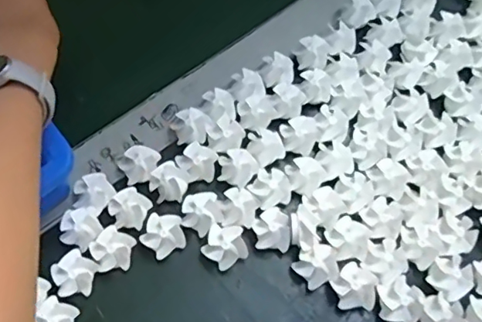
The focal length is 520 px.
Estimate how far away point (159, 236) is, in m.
0.399
